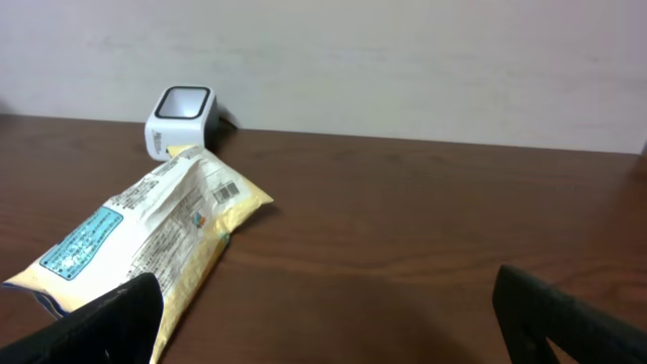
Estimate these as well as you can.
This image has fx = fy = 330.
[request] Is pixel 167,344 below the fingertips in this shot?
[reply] Yes.
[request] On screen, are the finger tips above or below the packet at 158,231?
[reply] Below.
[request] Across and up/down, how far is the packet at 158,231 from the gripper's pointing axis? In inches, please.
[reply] Left 5.4 inches, down 3.2 inches.
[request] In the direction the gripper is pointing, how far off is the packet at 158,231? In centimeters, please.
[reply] 15.8 centimeters.
